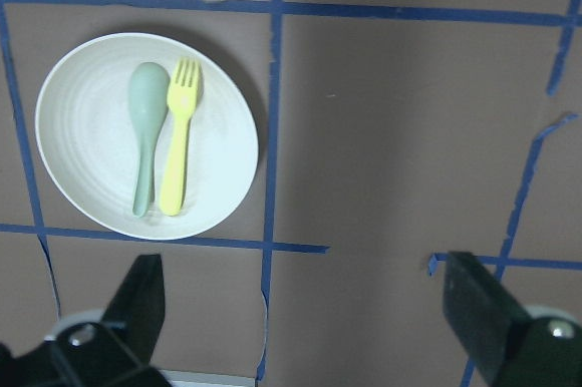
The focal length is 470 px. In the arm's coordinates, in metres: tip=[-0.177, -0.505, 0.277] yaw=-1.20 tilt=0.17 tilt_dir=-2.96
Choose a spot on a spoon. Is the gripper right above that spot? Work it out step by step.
Spoon: at (151, 79)
Spot straight below the gripper: (297, 81)
Offset right in the image ~ -0.128 m
Offset up in the image ~ 0.006 m
Image right, in the arm's axes = (cos(yaw), sin(yaw)) = (cos(-1.20), sin(-1.20)) = (0.362, -0.932)
Image up, in the arm's axes = (-sin(yaw), cos(yaw)) = (0.932, 0.362)
Move = offset right * image right + offset up * image up = -0.128 * (0.362, -0.932) + 0.006 * (0.932, 0.362) = (-0.041, 0.121) m
New position = tip + move = (-0.177, -0.505) + (-0.041, 0.121) = (-0.218, -0.384) m
Length of the move = sqrt((-0.041)**2 + 0.121**2) = 0.128 m
Lined up (within 0.02 m)? 0.128 >= 0.02, so no
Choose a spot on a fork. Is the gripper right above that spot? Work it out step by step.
Fork: at (184, 86)
Spot straight below the gripper: (297, 81)
Offset right in the image ~ -0.098 m
Offset up in the image ~ 0.001 m
Image right, in the arm's axes = (cos(yaw), sin(yaw)) = (cos(-1.20), sin(-1.20)) = (0.362, -0.932)
Image up, in the arm's axes = (-sin(yaw), cos(yaw)) = (0.932, 0.362)
Move = offset right * image right + offset up * image up = -0.098 * (0.362, -0.932) + 0.001 * (0.932, 0.362) = (-0.035, 0.092) m
New position = tip + move = (-0.177, -0.505) + (-0.035, 0.092) = (-0.212, -0.413) m
Length of the move = sqrt((-0.035)**2 + 0.092**2) = 0.098 m
Lined up (within 0.02 m)? 0.098 >= 0.02, so no
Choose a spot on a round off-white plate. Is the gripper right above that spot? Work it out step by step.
Round off-white plate: at (85, 136)
Spot straight below the gripper: (297, 81)
Offset right in the image ~ -0.200 m
Offset up in the image ~ -0.050 m
Image right, in the arm's axes = (cos(yaw), sin(yaw)) = (cos(-1.20), sin(-1.20)) = (0.362, -0.932)
Image up, in the arm's axes = (-sin(yaw), cos(yaw)) = (0.932, 0.362)
Move = offset right * image right + offset up * image up = -0.200 * (0.362, -0.932) + (-0.050) * (0.932, 0.362) = (-0.119, 0.168) m
New position = tip + move = (-0.177, -0.505) + (-0.119, 0.168) = (-0.296, -0.337) m
Length of the move = sqrt((-0.119)**2 + 0.168**2) = 0.206 m
Lined up (within 0.02 m)? 0.206 >= 0.02, so no
